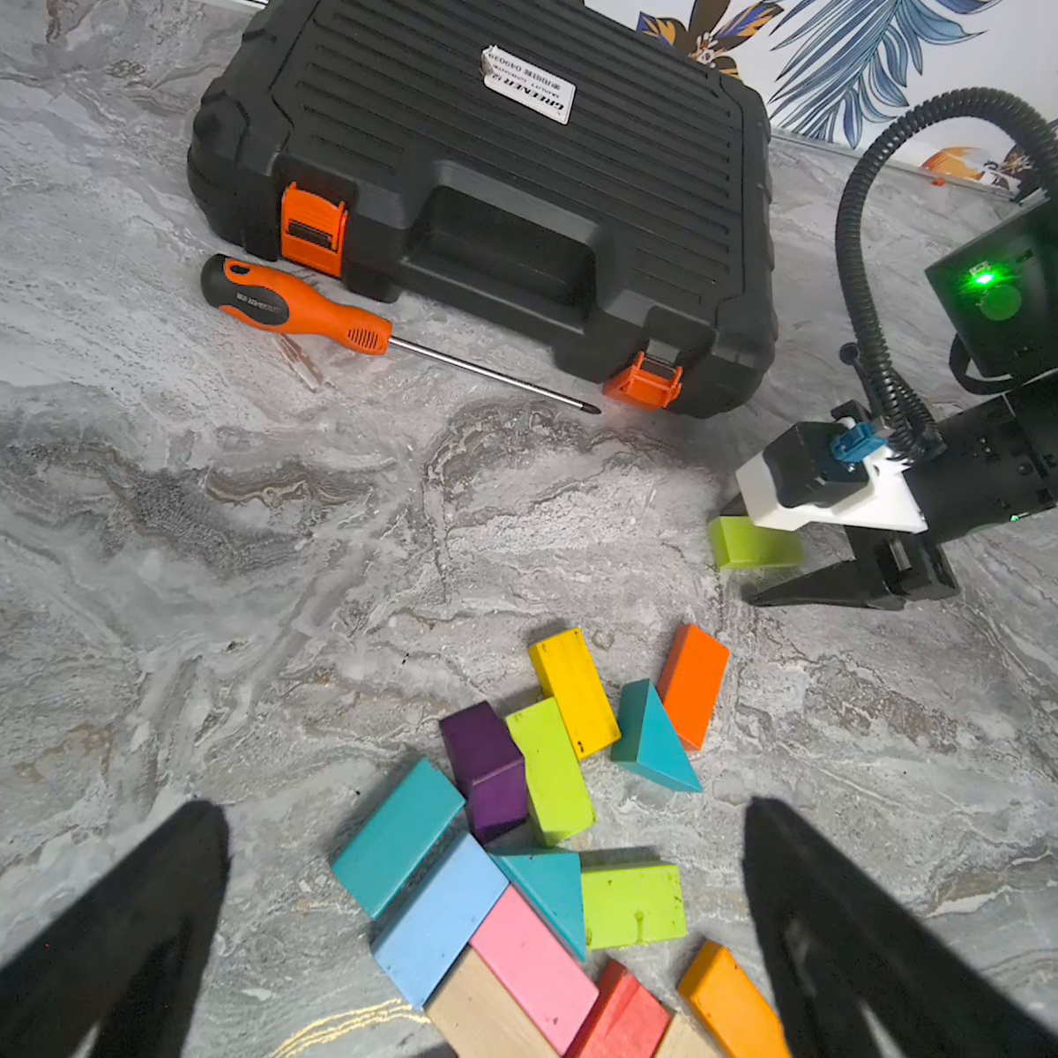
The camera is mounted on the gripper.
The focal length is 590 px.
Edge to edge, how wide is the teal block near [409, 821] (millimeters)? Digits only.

30

